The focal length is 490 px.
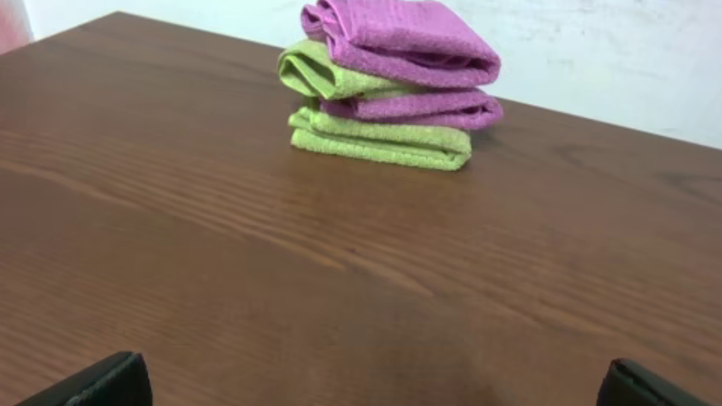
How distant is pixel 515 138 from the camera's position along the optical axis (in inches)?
20.33

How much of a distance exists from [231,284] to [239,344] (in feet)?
0.155

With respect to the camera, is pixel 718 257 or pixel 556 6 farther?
pixel 556 6

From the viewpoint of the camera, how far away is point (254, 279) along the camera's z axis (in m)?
0.322

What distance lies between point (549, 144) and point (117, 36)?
1.769 ft

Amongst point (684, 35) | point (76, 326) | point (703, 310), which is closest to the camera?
point (76, 326)

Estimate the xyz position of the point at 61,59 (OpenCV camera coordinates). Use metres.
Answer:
(-0.337, -0.161, 0.555)

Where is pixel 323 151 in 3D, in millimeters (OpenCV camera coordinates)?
(-34, -47, 452)

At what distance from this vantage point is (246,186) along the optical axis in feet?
1.315

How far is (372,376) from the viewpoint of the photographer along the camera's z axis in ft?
0.898

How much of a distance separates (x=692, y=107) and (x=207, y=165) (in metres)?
0.551

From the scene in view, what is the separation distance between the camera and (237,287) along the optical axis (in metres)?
0.316

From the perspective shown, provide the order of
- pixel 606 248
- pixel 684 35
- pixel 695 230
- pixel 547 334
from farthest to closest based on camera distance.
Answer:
pixel 684 35 → pixel 695 230 → pixel 606 248 → pixel 547 334

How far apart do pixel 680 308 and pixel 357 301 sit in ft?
0.752

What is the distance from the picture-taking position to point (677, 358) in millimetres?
303

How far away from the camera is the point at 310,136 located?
44.8 cm

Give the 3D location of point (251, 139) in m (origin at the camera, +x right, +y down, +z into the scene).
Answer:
(-0.102, -0.059, 0.459)

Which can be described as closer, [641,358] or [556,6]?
[641,358]

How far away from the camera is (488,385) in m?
0.275

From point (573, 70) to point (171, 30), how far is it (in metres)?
0.519

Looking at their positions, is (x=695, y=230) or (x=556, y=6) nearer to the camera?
(x=695, y=230)

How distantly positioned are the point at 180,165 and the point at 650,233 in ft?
1.315

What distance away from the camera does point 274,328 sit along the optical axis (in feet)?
0.960
